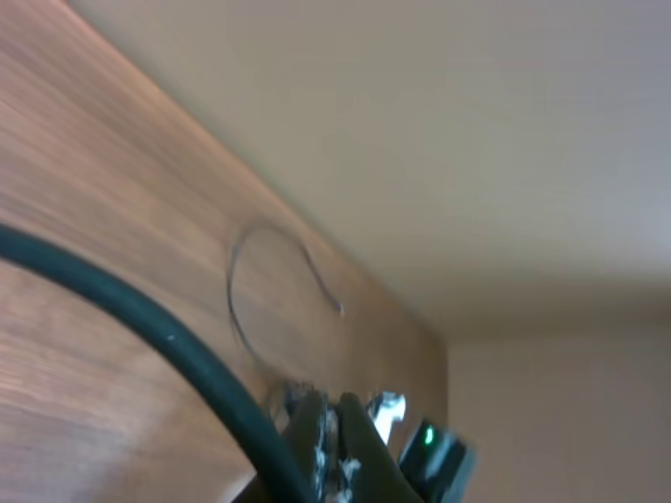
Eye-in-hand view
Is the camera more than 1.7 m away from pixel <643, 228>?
No.
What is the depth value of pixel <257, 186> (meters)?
Around 0.669 m.
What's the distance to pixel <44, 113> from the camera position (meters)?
Around 0.434 m.
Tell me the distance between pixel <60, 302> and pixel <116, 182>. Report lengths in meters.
Around 0.141 m.
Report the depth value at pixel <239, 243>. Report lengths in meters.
Around 0.615 m.
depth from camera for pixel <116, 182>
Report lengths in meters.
Around 0.482 m.
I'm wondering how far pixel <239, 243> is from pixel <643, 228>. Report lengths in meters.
Around 0.595 m.
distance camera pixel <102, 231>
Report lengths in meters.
Around 0.458 m.
